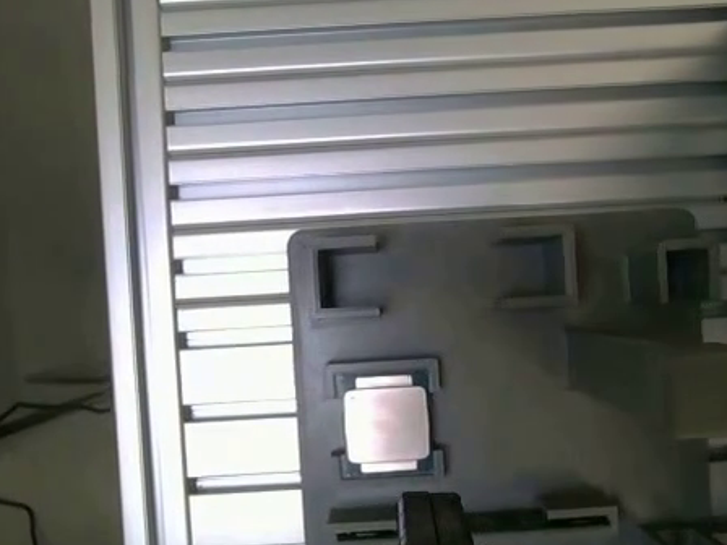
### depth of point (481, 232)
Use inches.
Approx. 13.1 in

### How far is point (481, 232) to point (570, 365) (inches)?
Approx. 3.2 in

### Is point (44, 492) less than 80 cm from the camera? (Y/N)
N

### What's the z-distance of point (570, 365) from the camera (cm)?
Approx. 32.2 cm

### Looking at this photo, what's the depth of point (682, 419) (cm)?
Approx. 19.0 cm

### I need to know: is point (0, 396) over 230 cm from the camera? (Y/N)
N

